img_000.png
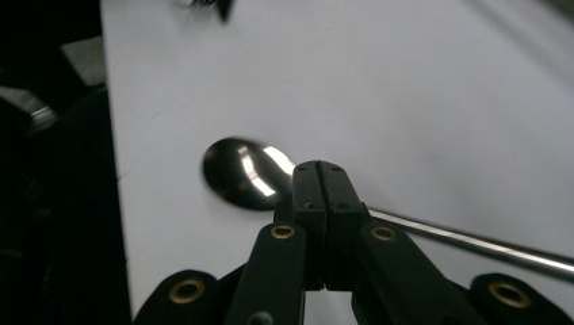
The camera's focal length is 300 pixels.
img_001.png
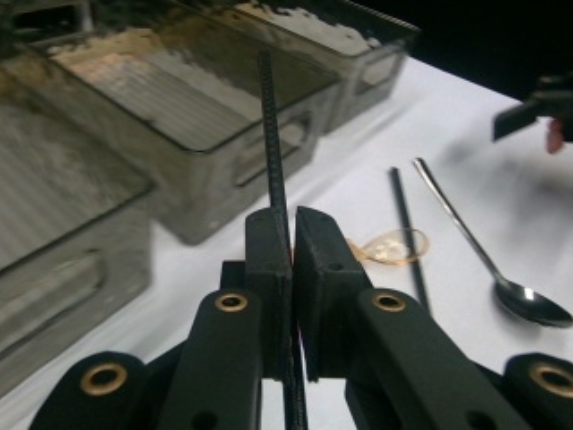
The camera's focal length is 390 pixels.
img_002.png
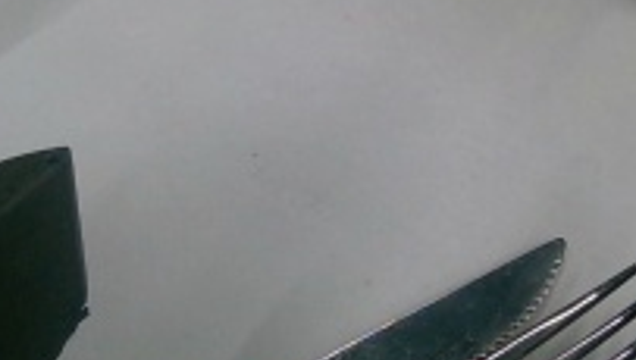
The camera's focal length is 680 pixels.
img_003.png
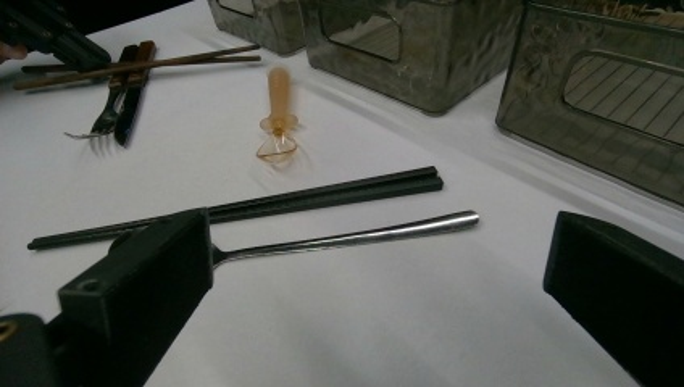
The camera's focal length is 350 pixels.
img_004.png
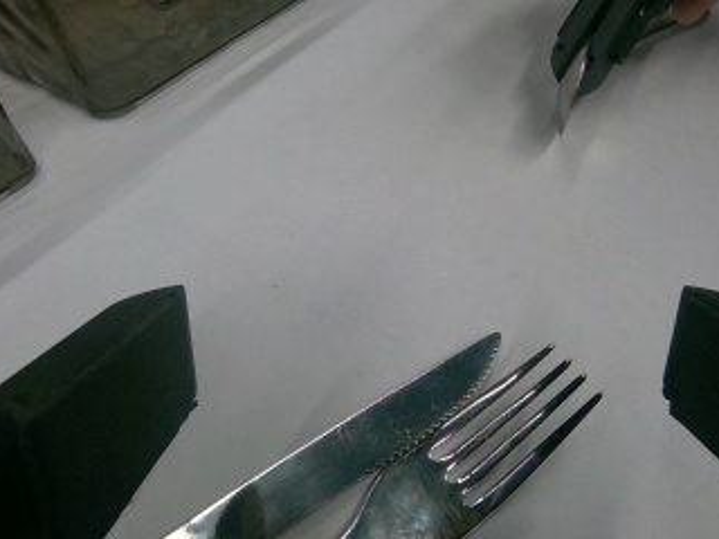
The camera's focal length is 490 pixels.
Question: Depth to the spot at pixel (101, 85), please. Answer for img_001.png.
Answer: 362 millimeters

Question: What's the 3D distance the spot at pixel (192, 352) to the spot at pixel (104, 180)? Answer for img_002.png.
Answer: 44 millimeters

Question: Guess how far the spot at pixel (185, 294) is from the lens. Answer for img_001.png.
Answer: 225 millimeters

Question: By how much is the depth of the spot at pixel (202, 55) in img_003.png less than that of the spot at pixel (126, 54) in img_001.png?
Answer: 65 millimeters

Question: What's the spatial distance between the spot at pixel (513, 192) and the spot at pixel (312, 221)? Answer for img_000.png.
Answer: 107 millimeters

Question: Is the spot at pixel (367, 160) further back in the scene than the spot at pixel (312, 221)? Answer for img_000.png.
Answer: yes

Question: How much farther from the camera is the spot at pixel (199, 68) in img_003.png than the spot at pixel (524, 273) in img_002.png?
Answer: 214 millimeters

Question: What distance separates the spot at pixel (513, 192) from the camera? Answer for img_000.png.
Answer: 127 millimeters

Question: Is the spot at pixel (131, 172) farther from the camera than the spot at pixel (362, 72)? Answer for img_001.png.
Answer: no

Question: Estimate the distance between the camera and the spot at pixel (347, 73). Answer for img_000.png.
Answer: 176 millimeters

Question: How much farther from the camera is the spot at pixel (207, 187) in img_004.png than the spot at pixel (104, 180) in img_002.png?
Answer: 30 millimeters

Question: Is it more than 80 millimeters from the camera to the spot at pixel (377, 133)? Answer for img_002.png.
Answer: yes

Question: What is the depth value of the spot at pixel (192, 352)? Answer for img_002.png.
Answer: 132 millimeters

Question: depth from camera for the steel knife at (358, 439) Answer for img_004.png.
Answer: 125 millimeters

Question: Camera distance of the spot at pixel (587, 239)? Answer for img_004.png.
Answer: 174 millimeters

